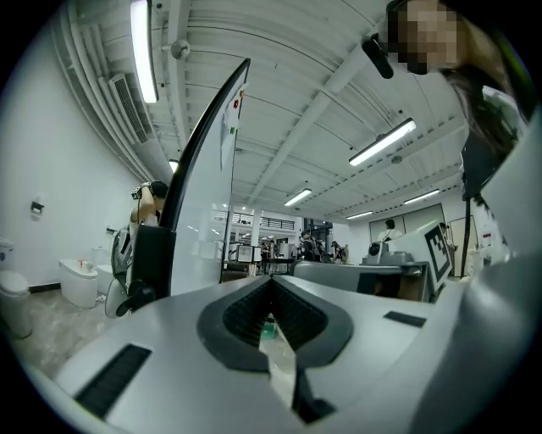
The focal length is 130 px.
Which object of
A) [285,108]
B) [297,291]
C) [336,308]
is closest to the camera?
[336,308]

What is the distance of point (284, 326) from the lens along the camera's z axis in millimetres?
82

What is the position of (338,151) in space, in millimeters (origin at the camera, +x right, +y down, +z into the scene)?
(1191, -1167, 2007)

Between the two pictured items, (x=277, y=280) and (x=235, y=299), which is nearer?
(x=235, y=299)

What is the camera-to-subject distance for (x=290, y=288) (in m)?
0.086

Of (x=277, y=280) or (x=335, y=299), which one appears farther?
(x=277, y=280)

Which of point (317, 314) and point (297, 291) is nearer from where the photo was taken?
point (317, 314)

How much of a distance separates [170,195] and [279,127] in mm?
2094

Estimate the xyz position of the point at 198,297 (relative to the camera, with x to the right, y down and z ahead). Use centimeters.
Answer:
(-4.5, 5.0, 6.5)

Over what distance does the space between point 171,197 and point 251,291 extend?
0.390 feet

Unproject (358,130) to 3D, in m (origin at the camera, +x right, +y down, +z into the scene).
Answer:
(1.326, -1.306, 1.523)

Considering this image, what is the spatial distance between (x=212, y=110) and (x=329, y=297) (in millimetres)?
273

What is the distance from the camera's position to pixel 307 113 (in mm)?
1388

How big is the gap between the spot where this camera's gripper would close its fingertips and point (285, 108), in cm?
197.9

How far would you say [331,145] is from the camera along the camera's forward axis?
1901 mm

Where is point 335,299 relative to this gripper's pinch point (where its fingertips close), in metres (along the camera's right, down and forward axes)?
(0.029, -0.004, -0.047)

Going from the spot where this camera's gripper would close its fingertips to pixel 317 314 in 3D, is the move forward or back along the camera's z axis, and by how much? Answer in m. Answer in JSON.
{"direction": "back", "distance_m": 0.052}

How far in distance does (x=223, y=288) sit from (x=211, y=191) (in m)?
0.271

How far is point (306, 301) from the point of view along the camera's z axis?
0.068m

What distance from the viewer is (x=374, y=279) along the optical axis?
0.082 m

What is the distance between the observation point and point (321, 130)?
1.650 metres

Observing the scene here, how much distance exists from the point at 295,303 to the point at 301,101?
77.72 inches

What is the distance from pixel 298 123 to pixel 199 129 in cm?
194.2

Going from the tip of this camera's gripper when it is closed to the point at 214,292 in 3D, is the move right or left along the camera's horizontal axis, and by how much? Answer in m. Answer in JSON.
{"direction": "left", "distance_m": 0.046}

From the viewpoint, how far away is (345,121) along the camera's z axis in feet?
4.682

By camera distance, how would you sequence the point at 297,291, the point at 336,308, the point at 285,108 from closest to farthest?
the point at 336,308 < the point at 297,291 < the point at 285,108

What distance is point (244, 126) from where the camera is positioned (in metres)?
1.710
